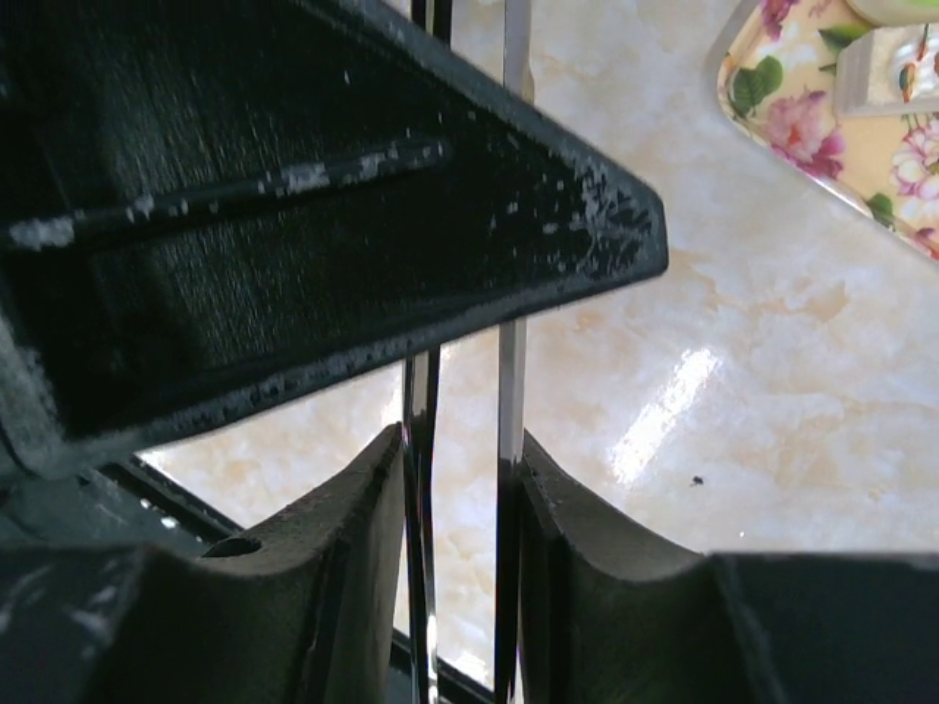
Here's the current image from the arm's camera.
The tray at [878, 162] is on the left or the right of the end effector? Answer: For the tray at [878, 162], it's right.
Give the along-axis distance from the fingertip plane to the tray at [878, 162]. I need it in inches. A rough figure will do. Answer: About 6 inches, forward only.
